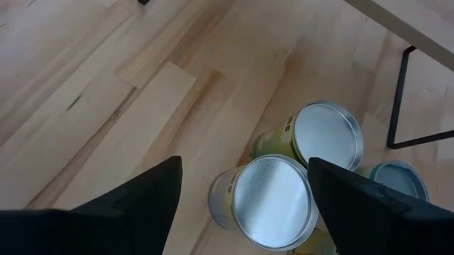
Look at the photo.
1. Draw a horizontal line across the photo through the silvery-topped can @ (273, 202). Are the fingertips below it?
no
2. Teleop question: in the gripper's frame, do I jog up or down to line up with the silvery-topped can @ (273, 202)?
down
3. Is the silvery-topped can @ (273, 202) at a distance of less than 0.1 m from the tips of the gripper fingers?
yes
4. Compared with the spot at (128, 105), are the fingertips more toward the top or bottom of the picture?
bottom
